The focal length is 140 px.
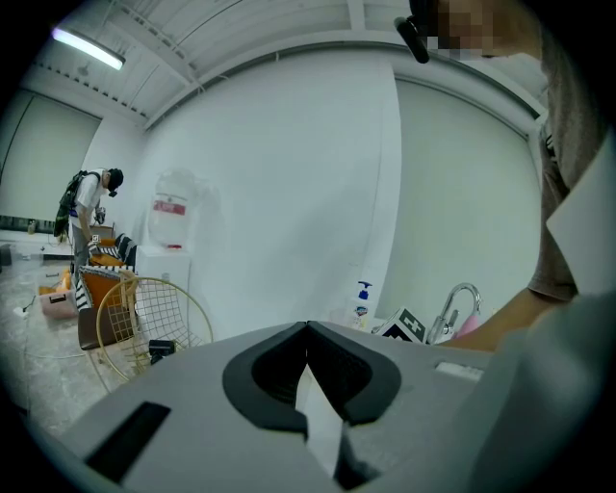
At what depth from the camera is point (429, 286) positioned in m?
0.612

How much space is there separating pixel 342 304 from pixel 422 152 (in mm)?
973

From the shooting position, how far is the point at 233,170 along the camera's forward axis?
777 millimetres

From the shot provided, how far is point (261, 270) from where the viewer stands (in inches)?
26.62

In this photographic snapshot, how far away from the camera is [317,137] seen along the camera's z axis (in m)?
0.644

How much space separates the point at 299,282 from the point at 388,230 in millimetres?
429

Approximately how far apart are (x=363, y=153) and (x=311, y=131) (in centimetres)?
31.0

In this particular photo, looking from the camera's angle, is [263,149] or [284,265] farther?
[263,149]

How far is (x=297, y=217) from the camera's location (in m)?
0.642

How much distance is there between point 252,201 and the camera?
71.6 cm

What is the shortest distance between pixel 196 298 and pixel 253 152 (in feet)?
3.298

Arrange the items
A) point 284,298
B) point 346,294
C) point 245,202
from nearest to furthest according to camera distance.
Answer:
point 346,294 → point 284,298 → point 245,202

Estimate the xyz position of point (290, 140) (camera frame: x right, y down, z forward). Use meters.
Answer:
(-0.089, -0.577, 0.685)

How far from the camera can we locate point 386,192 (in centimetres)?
54.3

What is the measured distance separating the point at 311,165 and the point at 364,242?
0.434 m

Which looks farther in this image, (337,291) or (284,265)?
(284,265)

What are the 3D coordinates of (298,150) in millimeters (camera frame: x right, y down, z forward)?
(-40, -489, 666)

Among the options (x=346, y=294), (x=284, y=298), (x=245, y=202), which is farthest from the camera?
(x=245, y=202)

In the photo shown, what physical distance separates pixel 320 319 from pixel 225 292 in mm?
536

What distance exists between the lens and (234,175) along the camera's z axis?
0.771 metres

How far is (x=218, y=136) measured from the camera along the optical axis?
871mm

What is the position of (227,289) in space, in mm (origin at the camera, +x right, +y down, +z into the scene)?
(-438, 242, 730)
